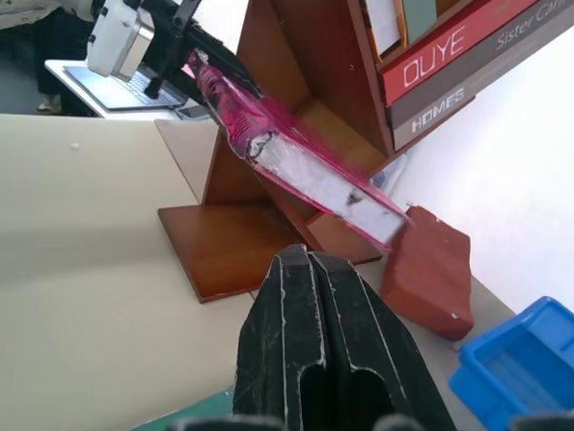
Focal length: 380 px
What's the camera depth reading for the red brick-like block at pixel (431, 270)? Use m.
0.542
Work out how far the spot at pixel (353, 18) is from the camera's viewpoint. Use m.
0.259
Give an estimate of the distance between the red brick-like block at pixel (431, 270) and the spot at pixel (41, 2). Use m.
0.528
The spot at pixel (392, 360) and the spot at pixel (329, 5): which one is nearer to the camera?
spot at pixel (392, 360)
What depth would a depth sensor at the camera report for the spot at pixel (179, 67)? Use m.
0.305
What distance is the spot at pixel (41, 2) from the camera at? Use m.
0.280
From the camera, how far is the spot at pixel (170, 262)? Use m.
0.437
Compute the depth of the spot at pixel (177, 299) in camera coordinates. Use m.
0.402
